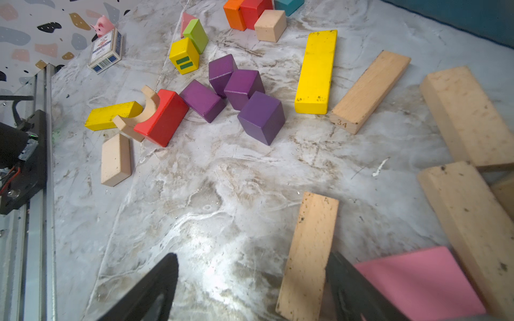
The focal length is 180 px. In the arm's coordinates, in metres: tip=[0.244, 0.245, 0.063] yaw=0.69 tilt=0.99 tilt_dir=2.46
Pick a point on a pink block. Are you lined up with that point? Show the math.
Pink block: pixel (417, 280)
Going straight down, the gripper lands at: (272, 262)
Gap right in the image ~ 0.082 m
Gap up in the image ~ -0.007 m
Image right, in the arm's axes = (cos(yaw), sin(yaw)) = (cos(0.69), sin(0.69)) = (0.771, 0.637)
Image up, in the arm's axes = (-sin(yaw), cos(yaw)) = (-0.637, 0.771)
Move = gap right * image right + gap up * image up = 0.082 * (0.771, 0.637) + (-0.007) * (-0.637, 0.771) = (0.068, 0.047) m
Goal = tip + move = (0.244, 0.245) + (0.068, 0.047) = (0.312, 0.292) m
Length of the move = sqrt(0.068**2 + 0.047**2) = 0.083 m
Lined up (within 0.02 m)? 0.083 >= 0.02, so no
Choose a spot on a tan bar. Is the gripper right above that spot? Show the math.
Tan bar: pixel (308, 255)
Going straight down, the gripper lands at: (272, 262)
Gap right in the image ~ 0.027 m
Gap up in the image ~ 0.004 m
Image right, in the arm's axes = (cos(yaw), sin(yaw)) = (cos(0.69), sin(0.69)) = (0.771, 0.637)
Image up, in the arm's axes = (-sin(yaw), cos(yaw)) = (-0.637, 0.771)
Move = gap right * image right + gap up * image up = 0.027 * (0.771, 0.637) + 0.004 * (-0.637, 0.771) = (0.018, 0.020) m
Goal = tip + move = (0.244, 0.245) + (0.018, 0.020) = (0.262, 0.265) m
Length of the move = sqrt(0.018**2 + 0.020**2) = 0.027 m
Lined up (within 0.02 m)? 0.027 >= 0.02, so no
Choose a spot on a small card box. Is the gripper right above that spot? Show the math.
Small card box: pixel (107, 51)
Going straight down, the gripper lands at: (272, 262)
Gap right in the image ~ -0.296 m
Gap up in the image ~ 0.328 m
Image right, in the arm's axes = (cos(yaw), sin(yaw)) = (cos(0.69), sin(0.69)) = (0.771, 0.637)
Image up, in the arm's axes = (-sin(yaw), cos(yaw)) = (-0.637, 0.771)
Move = gap right * image right + gap up * image up = -0.296 * (0.771, 0.637) + 0.328 * (-0.637, 0.771) = (-0.437, 0.064) m
Goal = tip + move = (0.244, 0.245) + (-0.437, 0.064) = (-0.193, 0.309) m
Length of the move = sqrt((-0.437)**2 + 0.064**2) = 0.442 m
Lined up (within 0.02 m)? 0.442 >= 0.02, so no
